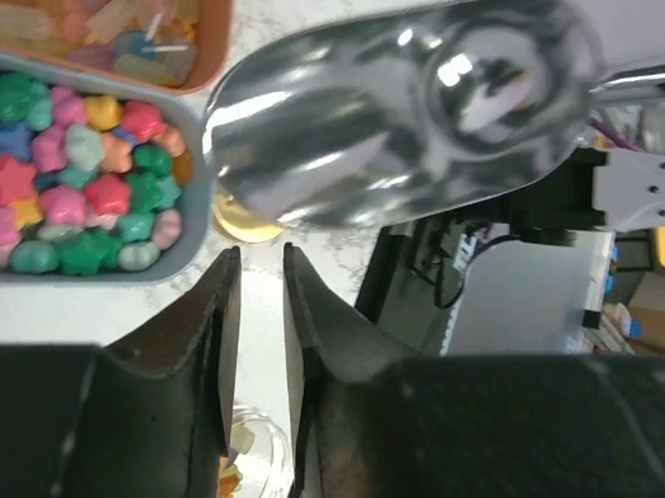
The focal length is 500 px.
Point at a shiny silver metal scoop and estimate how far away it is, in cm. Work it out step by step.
Location: (403, 116)
Opposite edges: (206, 155), (601, 76)
Size in pixels = √((601 − 206)² + (155 − 76)²) = 403 px
Physical size ≈ 10.6 cm
Depth = focal length × physical size ÷ size in pixels = 500 × 10.6 ÷ 403 = 13.2 cm
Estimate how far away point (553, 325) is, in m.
0.724
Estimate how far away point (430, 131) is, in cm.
12.7
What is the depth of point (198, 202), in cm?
29.4
